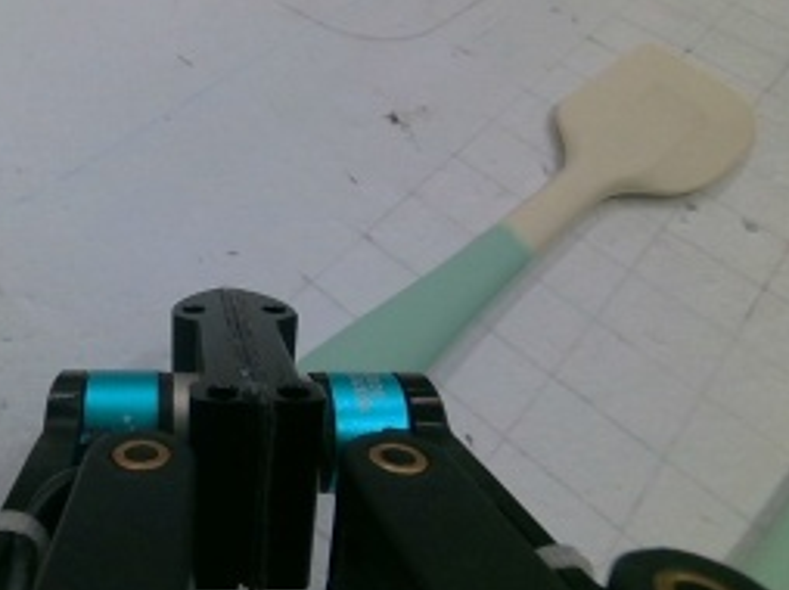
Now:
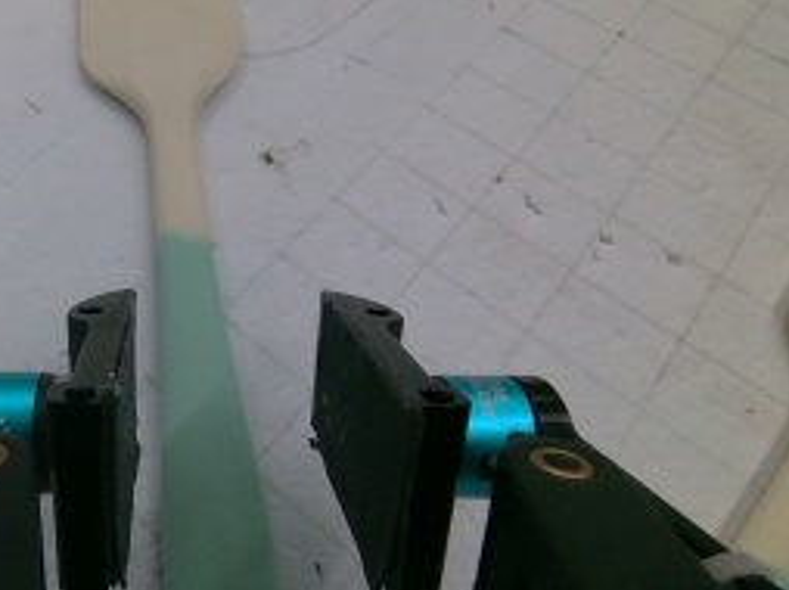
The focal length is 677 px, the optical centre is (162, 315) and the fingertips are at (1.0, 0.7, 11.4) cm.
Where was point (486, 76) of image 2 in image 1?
[575, 72]
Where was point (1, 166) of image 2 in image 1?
[161, 104]
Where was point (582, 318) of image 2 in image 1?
[676, 264]
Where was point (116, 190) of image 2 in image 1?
[264, 132]
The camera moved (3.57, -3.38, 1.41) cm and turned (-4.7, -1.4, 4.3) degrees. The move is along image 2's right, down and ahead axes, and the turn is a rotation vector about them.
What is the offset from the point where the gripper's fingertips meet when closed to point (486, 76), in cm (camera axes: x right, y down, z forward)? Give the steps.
In image 1: (575, 72)
Lens distortion: small
With the camera's turn undone = (575, 72) rotated by (4.7, 1.4, -4.3) degrees = (591, -30)
Shift in y = -30 - 76 = -106 px
Pixels from centre = -30 - 315 = -345 px
Depth = (focal length * move down - pixels from centre * move ahead) / shift = (677 * (-3.38) - (-345) * 1.41) / (-106) = (-2288.26 - (-486.45)) / (-106) = -1801.81 / (-106) = 17.0 cm
Right of the camera = (x - centre x) * depth / focal length = (486 - 162) * 17.0 / 677 = 8.1 cm
Down from the camera = (y - centre y) * depth / focal length = (76 - 315) * 17.0 / 677 = -6.0 cm
Offset = (right, down, depth) - fingertips = (8.1, -6.0, 17.0) - (1.0, 0.7, 11.4) = (7.1, -6.7, 5.6) cm
Would the fingertips close on that exact spot? no
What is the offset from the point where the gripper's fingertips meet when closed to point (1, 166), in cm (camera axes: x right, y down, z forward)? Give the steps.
In image 1: (161, 104)
Lens distortion: small
With the camera's turn undone = (161, 104) rotated by (4.7, 1.4, -4.3) degrees = (159, 41)
Shift in x = 159 - 1 = 158 px
Pixels from centre = 159 - 162 = -3 px
Depth = (focal length * move right - pixels from centre * move ahead) / shift = (677 * 3.57 - (-3) * 1.41) / 158 = (2416.89 - (-4.23)) / 158 = 2421.12 / 158 = 15.3 cm
Right of the camera = (x - centre x) * depth / focal length = (1 - 162) * 15.3 / 677 = -3.6 cm
Down from the camera = (y - centre y) * depth / focal length = (166 - 315) * 15.3 / 677 = -3.4 cm
Offset = (right, down, depth) - fingertips = (-3.6, -3.4, 15.3) - (1.0, 0.7, 11.4) = (-4.6, -4.1, 3.9) cm
Would the fingertips close on that exact spot? no
